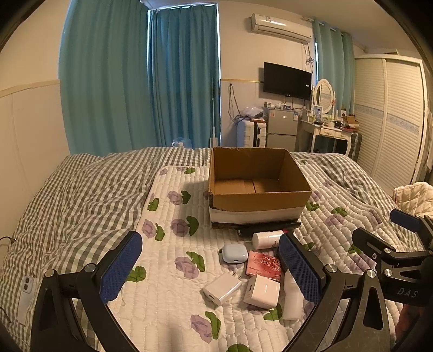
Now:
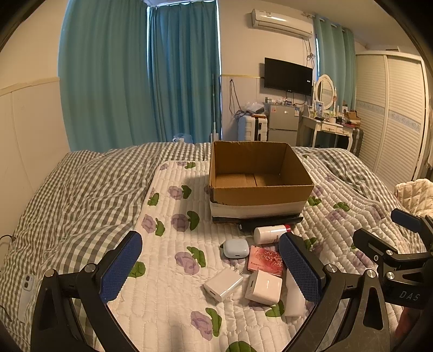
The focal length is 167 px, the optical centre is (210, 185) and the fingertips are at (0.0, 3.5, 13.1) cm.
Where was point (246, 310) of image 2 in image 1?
[244, 314]
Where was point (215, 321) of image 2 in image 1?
[214, 324]
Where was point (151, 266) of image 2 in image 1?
[151, 270]
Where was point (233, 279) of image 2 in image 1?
[231, 283]
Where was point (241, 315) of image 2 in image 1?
[239, 318]
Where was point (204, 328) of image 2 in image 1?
[203, 331]
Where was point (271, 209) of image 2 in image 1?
[270, 214]
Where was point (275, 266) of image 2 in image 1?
[273, 271]
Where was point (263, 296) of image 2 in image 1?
[261, 300]
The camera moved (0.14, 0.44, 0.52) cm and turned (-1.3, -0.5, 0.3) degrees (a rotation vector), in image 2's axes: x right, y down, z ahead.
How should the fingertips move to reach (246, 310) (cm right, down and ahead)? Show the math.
In image 1: (244, 314)
Lens distortion: too large to triangulate
Depth by eye: about 20.2 cm
Right of the camera: about 5.6 cm
Down from the camera: about 19.6 cm
From the fingertips = (right, down, depth) - fingertips = (5.6, 19.6, 20.2) - (0.0, 3.5, 13.1) = (5.6, 16.1, 7.1) cm
Between the fingers? no
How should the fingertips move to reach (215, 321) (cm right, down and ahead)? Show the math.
In image 1: (214, 324)
Lens distortion: too large to triangulate
Depth by eye: about 18.4 cm
Right of the camera: about 0.8 cm
Down from the camera: about 19.9 cm
From the fingertips = (right, down, depth) - fingertips = (0.8, 19.9, 18.4) - (0.0, 3.5, 13.1) = (0.8, 16.4, 5.3) cm
Between the fingers? no
